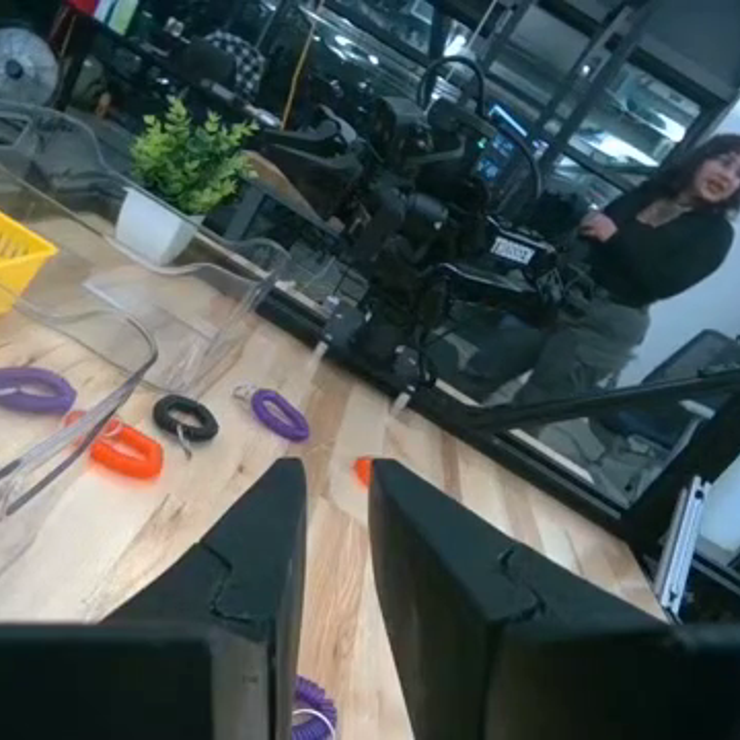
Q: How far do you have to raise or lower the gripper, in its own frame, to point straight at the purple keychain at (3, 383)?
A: 8.7 centimetres down.
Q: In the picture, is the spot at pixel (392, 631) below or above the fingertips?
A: Below.
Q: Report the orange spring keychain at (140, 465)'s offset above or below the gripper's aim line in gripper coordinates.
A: 13.1 centimetres down.
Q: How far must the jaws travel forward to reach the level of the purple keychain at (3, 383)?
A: 28.3 centimetres.
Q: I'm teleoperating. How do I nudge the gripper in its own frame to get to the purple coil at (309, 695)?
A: 0.3 centimetres right; 19.4 centimetres down; 14.8 centimetres forward.
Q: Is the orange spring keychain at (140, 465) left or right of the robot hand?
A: Left.
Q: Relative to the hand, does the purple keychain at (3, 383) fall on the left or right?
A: Left.
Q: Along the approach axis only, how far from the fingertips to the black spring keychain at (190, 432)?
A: 32.3 centimetres.
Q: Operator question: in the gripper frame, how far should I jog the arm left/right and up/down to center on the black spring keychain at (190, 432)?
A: 7.3 centimetres left; 13.8 centimetres down.
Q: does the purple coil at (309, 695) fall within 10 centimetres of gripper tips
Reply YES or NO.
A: NO.
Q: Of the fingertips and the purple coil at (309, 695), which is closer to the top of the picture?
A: The fingertips.
